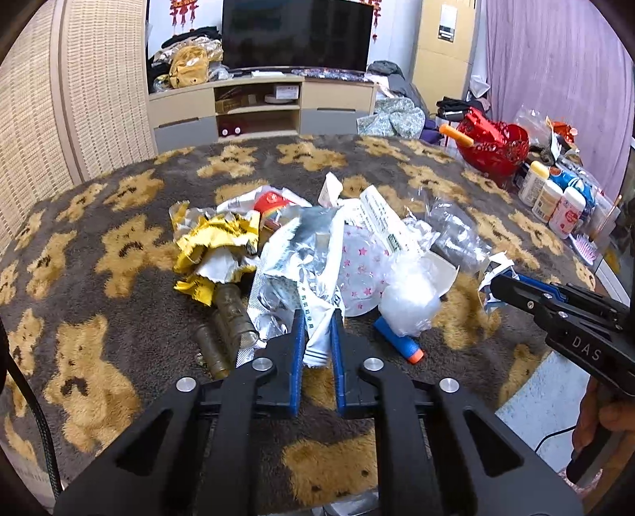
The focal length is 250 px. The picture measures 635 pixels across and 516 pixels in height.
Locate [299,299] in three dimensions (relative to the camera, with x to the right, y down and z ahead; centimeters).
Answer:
(-0.9, 2.1, 12.5)

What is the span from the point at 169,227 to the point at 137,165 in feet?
0.875

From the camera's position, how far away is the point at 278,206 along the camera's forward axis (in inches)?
9.12

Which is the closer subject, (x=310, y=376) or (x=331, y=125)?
(x=310, y=376)

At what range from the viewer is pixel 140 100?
2.038 feet

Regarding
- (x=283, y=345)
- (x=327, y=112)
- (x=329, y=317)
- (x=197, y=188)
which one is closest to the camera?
(x=283, y=345)

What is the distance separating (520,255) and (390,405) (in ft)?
1.077

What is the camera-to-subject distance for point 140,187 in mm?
308

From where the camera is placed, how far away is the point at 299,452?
11.4 cm

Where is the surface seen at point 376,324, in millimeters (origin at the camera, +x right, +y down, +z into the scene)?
(43, 49, 174)

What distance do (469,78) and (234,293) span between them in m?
2.158

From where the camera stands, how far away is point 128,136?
614 mm

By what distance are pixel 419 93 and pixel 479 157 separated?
4.911 ft

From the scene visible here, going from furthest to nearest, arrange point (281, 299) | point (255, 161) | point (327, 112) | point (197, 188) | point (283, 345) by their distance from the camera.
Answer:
point (327, 112) → point (255, 161) → point (197, 188) → point (281, 299) → point (283, 345)

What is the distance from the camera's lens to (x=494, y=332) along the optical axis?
176 mm

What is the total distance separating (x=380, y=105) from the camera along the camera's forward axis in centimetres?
142.0

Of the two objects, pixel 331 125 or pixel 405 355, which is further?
pixel 331 125

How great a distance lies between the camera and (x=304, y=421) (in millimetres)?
129

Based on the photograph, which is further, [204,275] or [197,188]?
[197,188]

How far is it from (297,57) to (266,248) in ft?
5.934

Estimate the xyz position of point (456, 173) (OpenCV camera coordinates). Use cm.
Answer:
(28.1, -17.1, 42.1)

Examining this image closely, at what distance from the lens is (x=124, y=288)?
0.180m

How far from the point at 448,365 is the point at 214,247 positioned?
19.1cm
